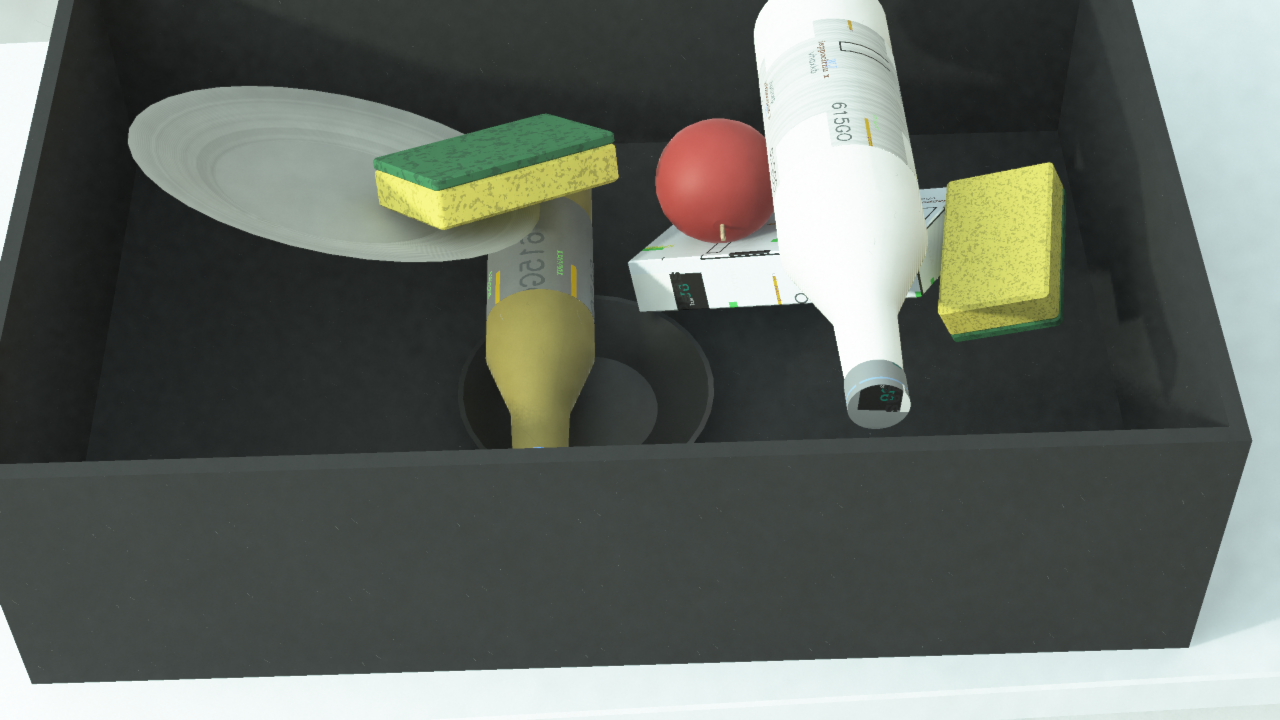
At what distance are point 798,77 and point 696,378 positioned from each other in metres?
0.182

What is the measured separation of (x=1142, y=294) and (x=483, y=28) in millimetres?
423

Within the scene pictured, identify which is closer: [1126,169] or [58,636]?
[58,636]

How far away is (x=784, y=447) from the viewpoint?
3.374ft

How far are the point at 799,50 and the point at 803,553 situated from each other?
0.287 metres

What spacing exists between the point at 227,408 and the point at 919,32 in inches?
18.51

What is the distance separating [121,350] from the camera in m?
1.297

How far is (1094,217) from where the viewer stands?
1.310 m

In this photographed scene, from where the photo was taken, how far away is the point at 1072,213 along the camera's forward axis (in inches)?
53.63

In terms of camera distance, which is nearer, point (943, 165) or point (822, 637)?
point (822, 637)

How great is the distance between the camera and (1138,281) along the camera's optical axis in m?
1.205

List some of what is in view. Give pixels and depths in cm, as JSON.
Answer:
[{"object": "bottle", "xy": [543, 321], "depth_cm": 119.8}]

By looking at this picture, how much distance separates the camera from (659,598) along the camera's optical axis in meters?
1.108

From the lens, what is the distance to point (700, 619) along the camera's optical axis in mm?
1123

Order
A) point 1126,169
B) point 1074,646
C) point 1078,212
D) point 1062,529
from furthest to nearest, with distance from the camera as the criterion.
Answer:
point 1078,212 > point 1126,169 > point 1074,646 > point 1062,529

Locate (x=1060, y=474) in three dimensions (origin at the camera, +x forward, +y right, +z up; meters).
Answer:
(1.042, 0.197, -0.054)

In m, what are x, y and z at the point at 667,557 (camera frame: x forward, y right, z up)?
(1.082, 0.013, -0.096)

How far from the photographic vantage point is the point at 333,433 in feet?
4.114
